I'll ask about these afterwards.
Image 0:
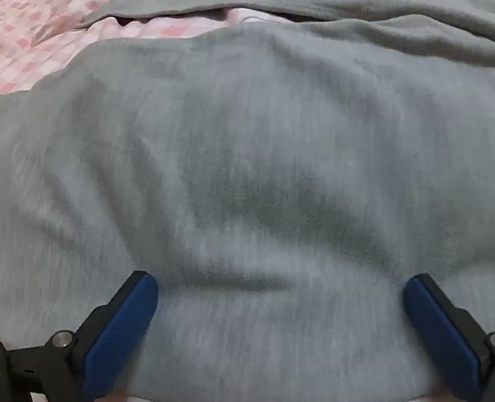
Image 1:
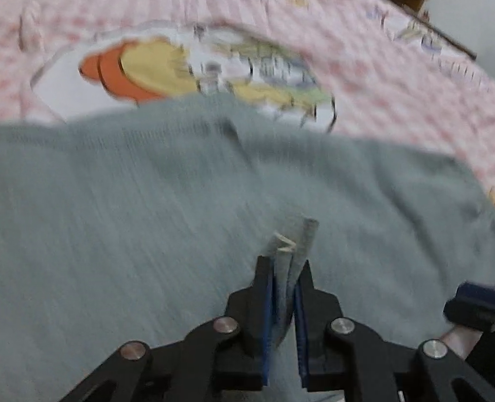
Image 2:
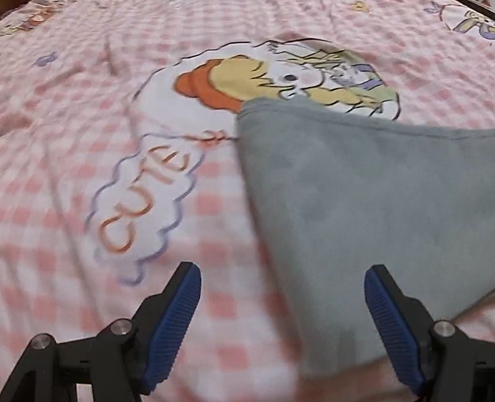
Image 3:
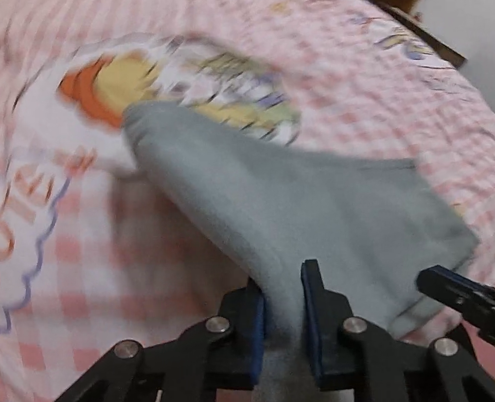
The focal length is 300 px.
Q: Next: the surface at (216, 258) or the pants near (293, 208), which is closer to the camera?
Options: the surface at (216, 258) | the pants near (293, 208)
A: the surface at (216, 258)
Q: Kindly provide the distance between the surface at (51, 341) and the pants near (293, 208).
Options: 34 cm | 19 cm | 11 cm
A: 19 cm
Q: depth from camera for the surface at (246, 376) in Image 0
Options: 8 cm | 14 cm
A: 8 cm
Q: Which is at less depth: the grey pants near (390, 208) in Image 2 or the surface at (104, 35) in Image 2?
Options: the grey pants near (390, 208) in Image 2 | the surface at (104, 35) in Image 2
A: the grey pants near (390, 208) in Image 2
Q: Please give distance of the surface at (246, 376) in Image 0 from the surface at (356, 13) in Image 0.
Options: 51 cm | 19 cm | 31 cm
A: 19 cm
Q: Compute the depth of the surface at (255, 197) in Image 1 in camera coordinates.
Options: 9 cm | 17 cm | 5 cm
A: 17 cm
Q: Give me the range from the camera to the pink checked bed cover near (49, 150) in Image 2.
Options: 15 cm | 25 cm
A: 25 cm
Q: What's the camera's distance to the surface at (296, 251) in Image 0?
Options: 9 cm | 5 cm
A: 9 cm
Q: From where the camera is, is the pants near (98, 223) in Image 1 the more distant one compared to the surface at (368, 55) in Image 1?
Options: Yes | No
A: No
